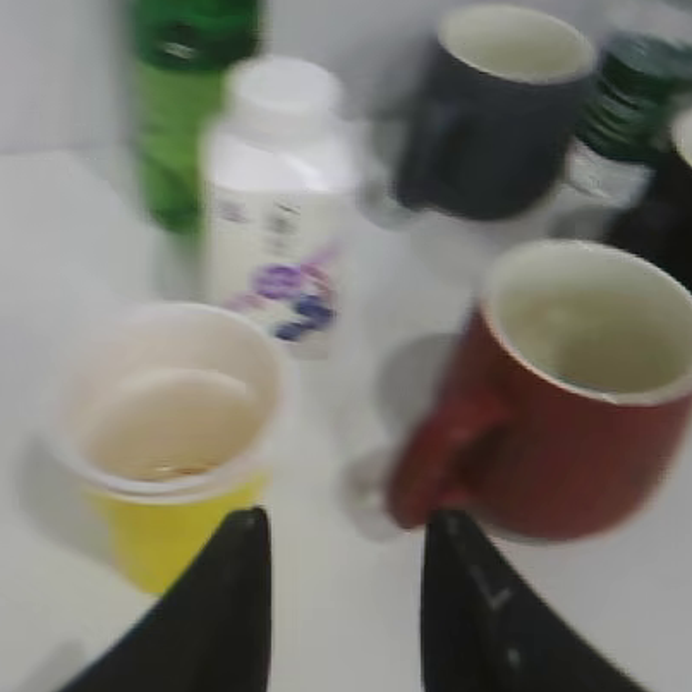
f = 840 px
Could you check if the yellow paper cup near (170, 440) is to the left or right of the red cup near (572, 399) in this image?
Left
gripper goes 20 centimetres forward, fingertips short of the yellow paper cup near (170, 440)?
No
